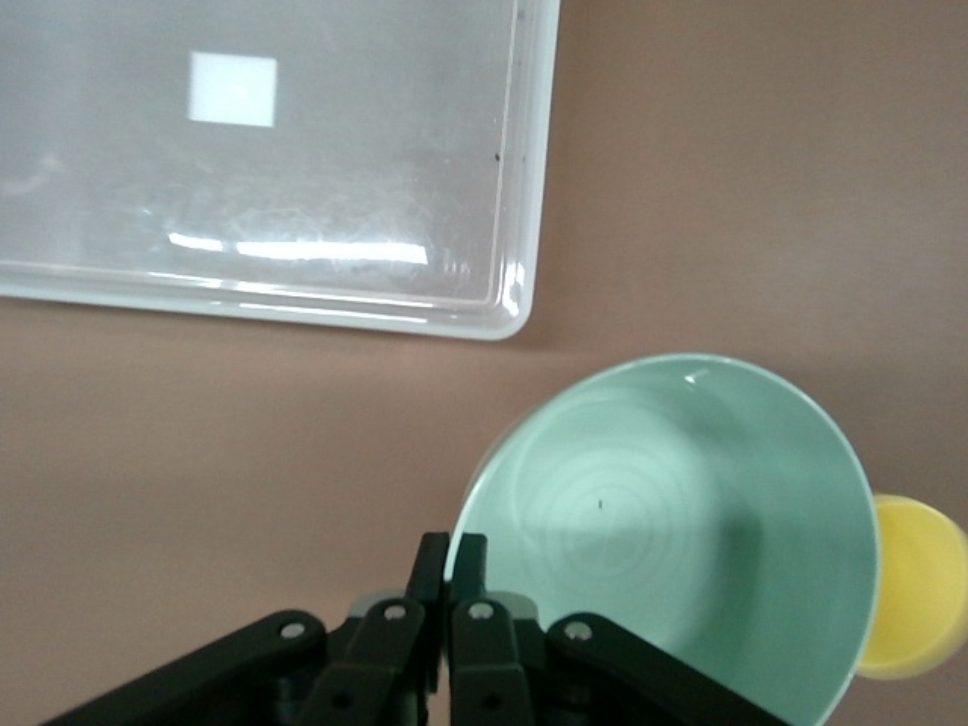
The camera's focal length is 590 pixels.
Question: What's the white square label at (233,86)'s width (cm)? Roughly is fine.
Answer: It's about 4 centimetres across.

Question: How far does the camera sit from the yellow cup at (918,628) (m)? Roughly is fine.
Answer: Looks like 0.26 metres.

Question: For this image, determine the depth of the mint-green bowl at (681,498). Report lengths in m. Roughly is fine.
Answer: The camera is 0.19 metres from the mint-green bowl at (681,498).

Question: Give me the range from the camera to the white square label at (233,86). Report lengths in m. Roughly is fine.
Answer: 0.31 metres, roughly.

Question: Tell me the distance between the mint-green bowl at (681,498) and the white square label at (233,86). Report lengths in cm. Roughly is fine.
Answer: ~30 centimetres

